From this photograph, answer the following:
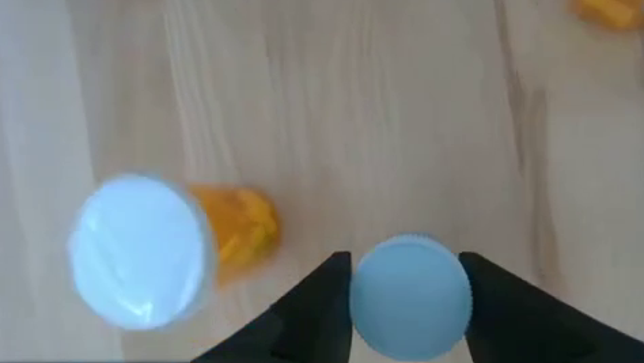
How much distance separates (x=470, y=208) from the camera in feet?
0.54

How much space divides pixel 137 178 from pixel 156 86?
8.8cm

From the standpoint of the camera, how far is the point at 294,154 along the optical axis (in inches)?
7.37

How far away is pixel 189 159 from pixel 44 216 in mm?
83

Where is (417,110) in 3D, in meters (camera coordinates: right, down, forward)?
(0.038, -0.028, 0.172)

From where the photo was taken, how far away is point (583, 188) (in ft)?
0.50

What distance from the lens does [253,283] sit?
0.19 metres

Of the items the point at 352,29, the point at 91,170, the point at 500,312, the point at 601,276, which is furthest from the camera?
the point at 91,170

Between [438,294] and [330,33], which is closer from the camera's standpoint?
[438,294]

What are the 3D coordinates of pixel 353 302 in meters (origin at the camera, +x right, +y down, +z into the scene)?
(0.007, 0.025, 0.090)

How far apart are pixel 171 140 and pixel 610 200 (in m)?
0.18

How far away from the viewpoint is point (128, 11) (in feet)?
0.69

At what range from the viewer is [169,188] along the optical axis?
5.10 inches

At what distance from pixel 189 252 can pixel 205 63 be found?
103mm

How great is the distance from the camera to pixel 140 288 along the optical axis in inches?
5.10

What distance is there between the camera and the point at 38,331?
0.740ft

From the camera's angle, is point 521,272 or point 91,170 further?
point 91,170

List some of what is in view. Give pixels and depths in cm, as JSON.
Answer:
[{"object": "amber bottle", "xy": [154, 248], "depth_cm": 12.9}, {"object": "round white cap", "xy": [408, 297], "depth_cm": 8.7}]
